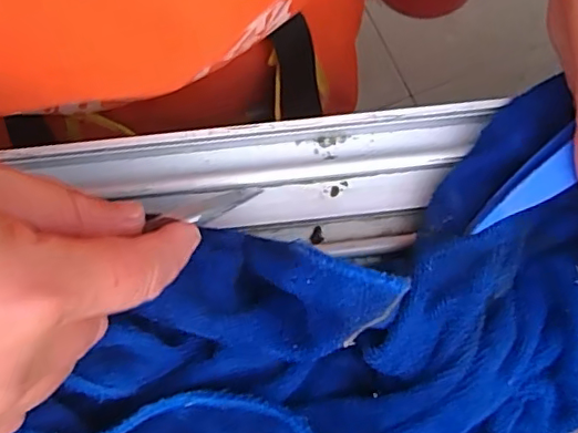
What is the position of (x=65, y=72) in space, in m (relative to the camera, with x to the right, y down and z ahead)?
(-0.081, -0.052, 0.222)

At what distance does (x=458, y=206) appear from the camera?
9.58 inches

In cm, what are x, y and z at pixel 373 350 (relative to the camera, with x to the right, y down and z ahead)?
(2.8, 4.5, 21.3)

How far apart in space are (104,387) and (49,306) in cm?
8.3

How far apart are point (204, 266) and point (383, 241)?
3.37 inches

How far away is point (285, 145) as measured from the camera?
26.7 centimetres

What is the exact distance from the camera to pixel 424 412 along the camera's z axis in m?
0.21

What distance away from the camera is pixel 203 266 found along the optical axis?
218 millimetres

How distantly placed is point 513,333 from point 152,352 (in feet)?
0.42

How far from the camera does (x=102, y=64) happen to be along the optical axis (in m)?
0.22

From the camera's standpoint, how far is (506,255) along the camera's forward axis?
231 millimetres

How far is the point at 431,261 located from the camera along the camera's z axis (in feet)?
0.73

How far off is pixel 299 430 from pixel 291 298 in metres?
0.04

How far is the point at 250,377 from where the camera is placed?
0.23 meters

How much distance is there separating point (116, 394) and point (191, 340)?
3.1cm

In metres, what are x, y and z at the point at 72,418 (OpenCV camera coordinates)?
(-0.074, 0.069, 0.213)

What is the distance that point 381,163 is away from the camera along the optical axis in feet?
0.86

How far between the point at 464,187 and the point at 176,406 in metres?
0.14
